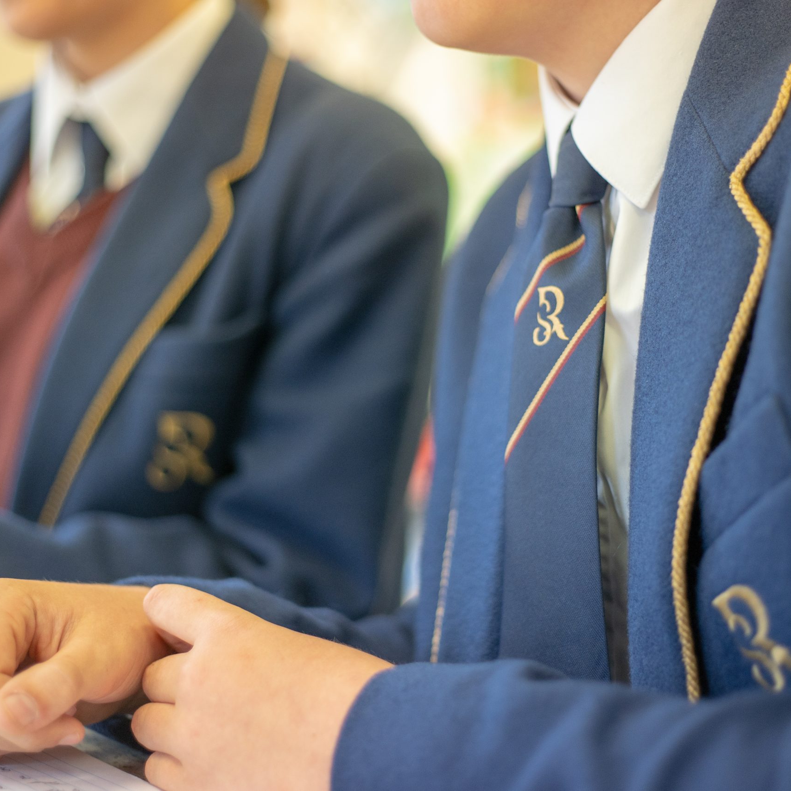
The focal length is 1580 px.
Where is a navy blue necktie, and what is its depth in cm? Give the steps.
Position in the image: (556, 432)
Edges: (552, 664), (566, 138)
Apparent size = sqrt((566 - 552)**2 + (664 - 138)**2) = 526 px
True size ~ 26.0 cm
Distance = focal length * true size / apparent size = 1580 * 26.0 / 526 = 78.1 cm
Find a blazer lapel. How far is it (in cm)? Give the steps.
Position in the image: (140, 268)
Edges: (22, 514), (254, 22)
Apparent size = sqrt((254 - 22)**2 + (514 - 22)**2) = 544 px
True size ~ 36.4 cm
Distance = focal length * true size / apparent size = 1580 * 36.4 / 544 = 105.7 cm
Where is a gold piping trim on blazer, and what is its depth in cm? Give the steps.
Position in the image: (177, 283)
Edges: (41, 522), (284, 60)
Apparent size = sqrt((284 - 41)**2 + (522 - 60)**2) = 522 px
True size ~ 34.8 cm
Distance = focal length * true size / apparent size = 1580 * 34.8 / 522 = 105.3 cm
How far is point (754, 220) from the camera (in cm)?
70.1
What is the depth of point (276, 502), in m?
0.996
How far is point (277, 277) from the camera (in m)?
1.060
